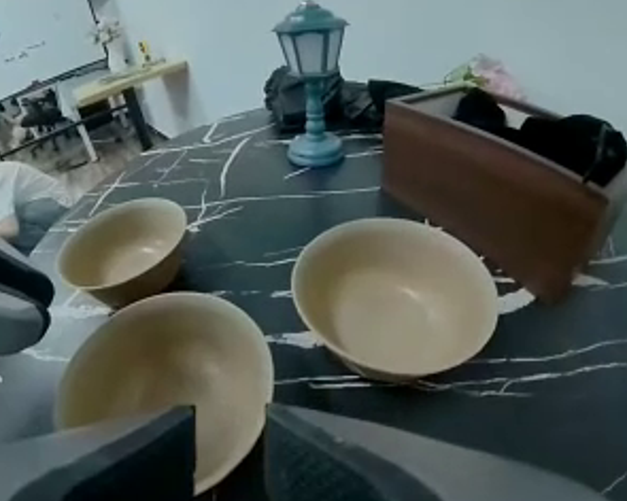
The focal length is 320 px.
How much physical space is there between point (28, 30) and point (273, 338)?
2.918 metres

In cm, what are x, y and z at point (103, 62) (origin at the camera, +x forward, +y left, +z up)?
(195.6, 158.4, 153.0)

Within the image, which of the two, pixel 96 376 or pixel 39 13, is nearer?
pixel 96 376

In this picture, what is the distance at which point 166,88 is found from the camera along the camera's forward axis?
1.746 m

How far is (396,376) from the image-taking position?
151mm

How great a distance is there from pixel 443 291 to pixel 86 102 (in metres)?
1.705

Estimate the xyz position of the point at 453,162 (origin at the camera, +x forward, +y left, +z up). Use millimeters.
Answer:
(255, -114, 69)

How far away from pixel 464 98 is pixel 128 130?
3.231 metres

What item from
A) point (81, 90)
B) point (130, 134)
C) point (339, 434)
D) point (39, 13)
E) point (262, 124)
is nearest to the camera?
point (339, 434)

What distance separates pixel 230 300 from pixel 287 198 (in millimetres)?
147

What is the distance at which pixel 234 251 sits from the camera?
28.1cm

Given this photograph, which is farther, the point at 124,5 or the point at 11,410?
the point at 124,5

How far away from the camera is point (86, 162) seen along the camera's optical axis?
232.9 cm

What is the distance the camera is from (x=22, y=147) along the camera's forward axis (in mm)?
2214

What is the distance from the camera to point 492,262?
25.9cm

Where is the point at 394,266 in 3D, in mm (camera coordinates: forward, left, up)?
(230, -57, -11)

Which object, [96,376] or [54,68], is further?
[54,68]

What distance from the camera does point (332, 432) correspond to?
0.087 meters

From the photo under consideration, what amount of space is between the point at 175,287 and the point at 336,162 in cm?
25.4

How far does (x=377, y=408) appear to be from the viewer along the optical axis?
0.176 m

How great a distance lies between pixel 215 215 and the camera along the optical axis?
1.067 feet

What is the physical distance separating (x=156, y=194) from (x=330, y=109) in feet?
0.971

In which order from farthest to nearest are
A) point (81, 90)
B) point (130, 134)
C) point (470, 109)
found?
point (130, 134)
point (81, 90)
point (470, 109)
